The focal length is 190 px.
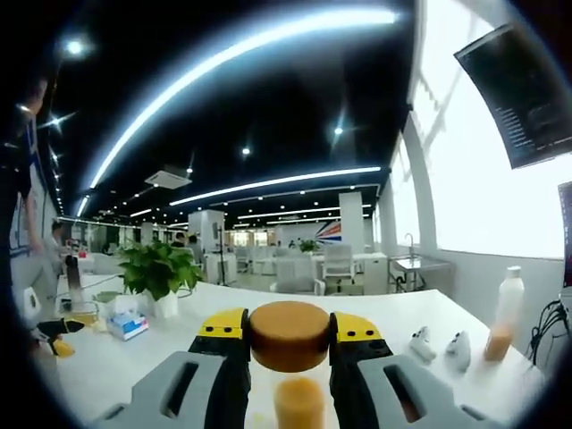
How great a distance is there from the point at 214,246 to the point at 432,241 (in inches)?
186.75

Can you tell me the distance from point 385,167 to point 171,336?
183.88 inches

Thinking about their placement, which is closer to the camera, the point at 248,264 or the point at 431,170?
the point at 431,170

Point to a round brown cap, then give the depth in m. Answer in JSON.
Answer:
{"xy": [288, 338], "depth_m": 0.076}

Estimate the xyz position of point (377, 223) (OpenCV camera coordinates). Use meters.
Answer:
(2.349, 0.069, 5.029)

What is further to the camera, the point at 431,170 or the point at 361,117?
the point at 361,117

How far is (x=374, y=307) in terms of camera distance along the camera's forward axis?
27.94 inches

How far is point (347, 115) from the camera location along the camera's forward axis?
2500 millimetres

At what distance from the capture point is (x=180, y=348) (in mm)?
384

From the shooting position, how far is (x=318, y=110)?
7.882ft

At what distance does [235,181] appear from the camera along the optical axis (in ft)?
14.668

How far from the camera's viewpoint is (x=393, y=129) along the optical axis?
269.4 centimetres

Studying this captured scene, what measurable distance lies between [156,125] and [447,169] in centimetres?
375.6

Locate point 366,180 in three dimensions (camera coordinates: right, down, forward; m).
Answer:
(1.863, -1.069, 4.579)

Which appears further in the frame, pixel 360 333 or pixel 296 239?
pixel 296 239

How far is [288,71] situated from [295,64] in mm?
124

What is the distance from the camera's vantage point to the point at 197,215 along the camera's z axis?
476.1cm

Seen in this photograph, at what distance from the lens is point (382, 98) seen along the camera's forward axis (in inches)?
81.38
